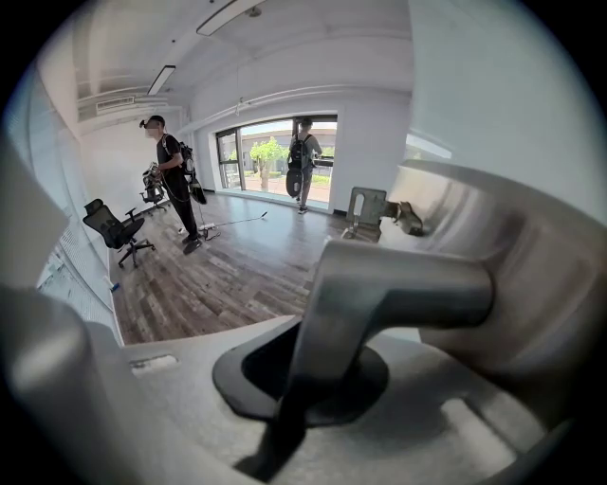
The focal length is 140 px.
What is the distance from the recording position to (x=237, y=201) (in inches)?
128.04

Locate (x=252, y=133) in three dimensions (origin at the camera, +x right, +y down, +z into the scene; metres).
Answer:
(-1.244, -2.639, 2.852)

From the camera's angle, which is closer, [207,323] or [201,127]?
[207,323]

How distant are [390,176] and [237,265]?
2.411 metres

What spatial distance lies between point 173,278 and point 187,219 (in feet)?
2.684

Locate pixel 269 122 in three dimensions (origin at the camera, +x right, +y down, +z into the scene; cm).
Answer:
(-74.8, -259.9, 252.8)

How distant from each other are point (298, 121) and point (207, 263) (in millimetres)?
2897

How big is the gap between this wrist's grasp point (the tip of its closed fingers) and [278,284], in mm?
1247

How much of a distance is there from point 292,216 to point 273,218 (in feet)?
1.127

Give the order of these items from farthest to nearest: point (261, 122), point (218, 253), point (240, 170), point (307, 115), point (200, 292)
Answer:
point (240, 170), point (261, 122), point (307, 115), point (218, 253), point (200, 292)

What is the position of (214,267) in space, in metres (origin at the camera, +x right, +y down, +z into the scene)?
(-0.976, 0.276, 1.403)

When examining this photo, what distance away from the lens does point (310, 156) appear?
213.6cm

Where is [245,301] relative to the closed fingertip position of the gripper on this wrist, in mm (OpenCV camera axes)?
(-491, 447, 999)

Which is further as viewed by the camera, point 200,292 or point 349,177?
point 349,177

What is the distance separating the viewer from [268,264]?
58.98 inches

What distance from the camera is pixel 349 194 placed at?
237.2cm

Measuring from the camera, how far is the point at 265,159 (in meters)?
3.101

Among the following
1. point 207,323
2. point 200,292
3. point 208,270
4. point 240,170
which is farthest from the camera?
point 240,170

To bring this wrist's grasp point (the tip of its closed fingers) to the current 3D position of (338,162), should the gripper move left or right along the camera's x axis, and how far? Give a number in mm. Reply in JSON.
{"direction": "right", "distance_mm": 574}

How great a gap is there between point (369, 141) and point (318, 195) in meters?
1.366

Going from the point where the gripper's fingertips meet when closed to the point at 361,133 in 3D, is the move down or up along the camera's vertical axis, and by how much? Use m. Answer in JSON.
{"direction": "up", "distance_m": 1.709}

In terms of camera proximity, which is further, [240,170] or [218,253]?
[240,170]

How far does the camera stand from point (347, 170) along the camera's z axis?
2.178 metres

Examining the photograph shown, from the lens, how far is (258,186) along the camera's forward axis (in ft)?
11.711

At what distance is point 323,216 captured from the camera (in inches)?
102.07

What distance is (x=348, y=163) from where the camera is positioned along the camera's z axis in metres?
2.114

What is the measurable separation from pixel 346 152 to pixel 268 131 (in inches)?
75.60
